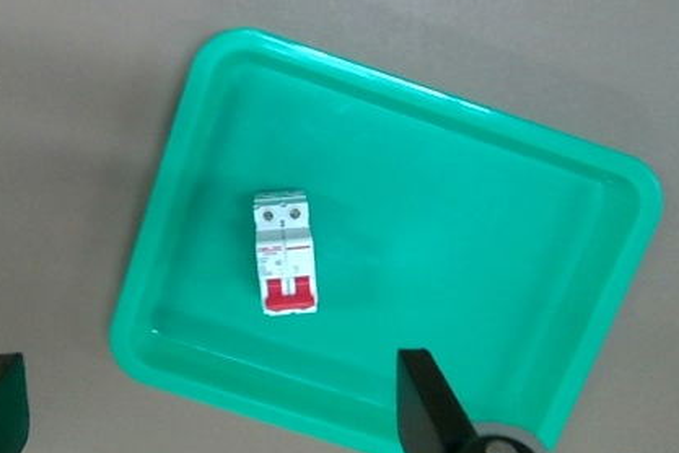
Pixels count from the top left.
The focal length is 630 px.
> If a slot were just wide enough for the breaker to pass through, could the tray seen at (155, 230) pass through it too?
no
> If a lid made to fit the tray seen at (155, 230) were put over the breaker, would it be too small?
no
